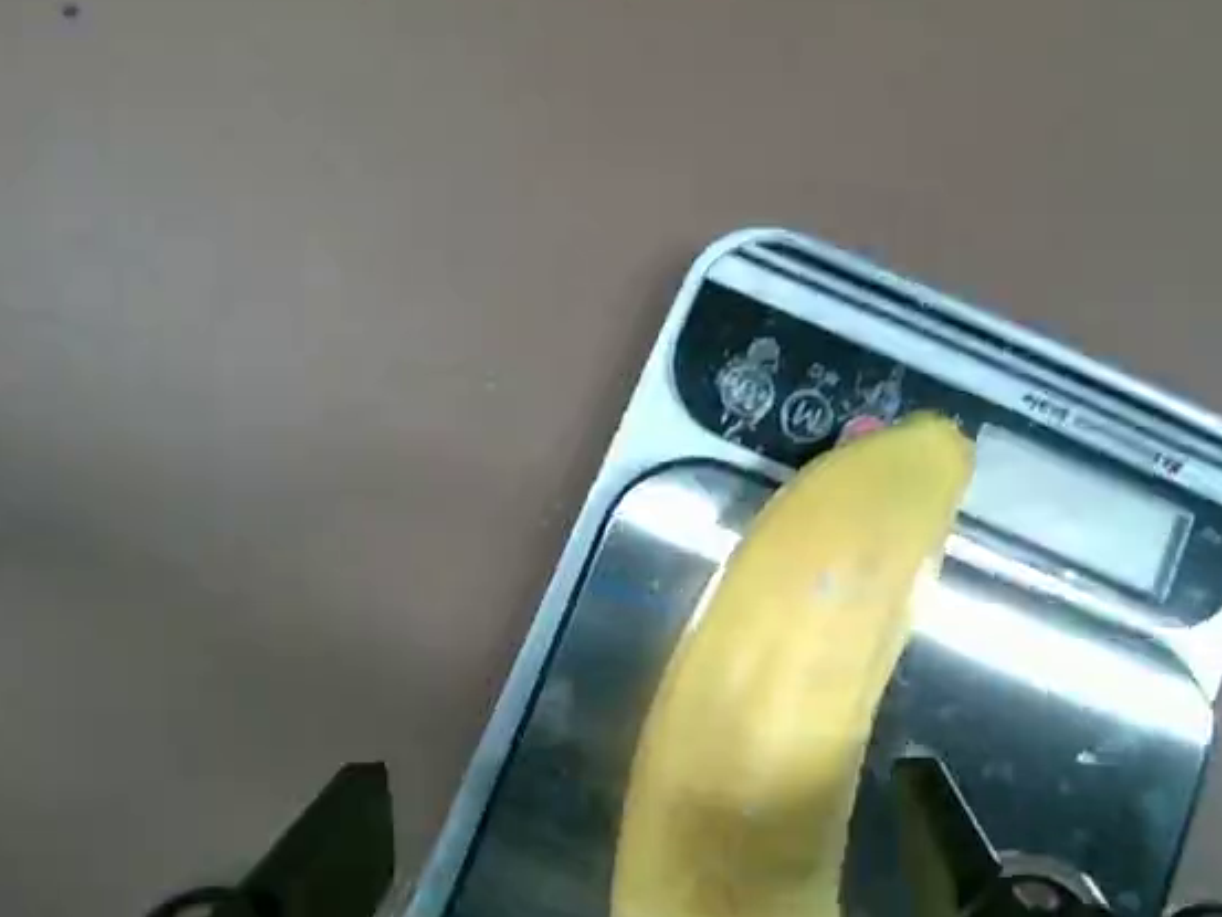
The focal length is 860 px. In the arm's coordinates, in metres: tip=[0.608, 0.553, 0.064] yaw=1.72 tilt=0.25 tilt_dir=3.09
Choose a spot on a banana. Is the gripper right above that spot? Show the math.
Banana: pixel (787, 694)
Going straight down, the gripper lands at: (649, 765)
Gap right in the image ≈ 0.024 m
Gap up in the image ≈ 0.014 m
Image right, in the arm's axes = (cos(yaw), sin(yaw)) = (cos(1.72), sin(1.72)) = (-0.149, 0.989)
Image up, in the arm's axes = (-sin(yaw), cos(yaw)) = (-0.989, -0.149)
Move = gap right * image right + gap up * image up = 0.024 * (-0.149, 0.989) + 0.014 * (-0.989, -0.149) = (-0.017, 0.022) m
Target = tip + move = (0.608, 0.553) + (-0.017, 0.022) = (0.591, 0.575) m
Length of the move = sqrt((-0.017)^2 + 0.022^2) = 0.028 m
Lined up (within 0.02 m)? 0.028 >= 0.02, so no
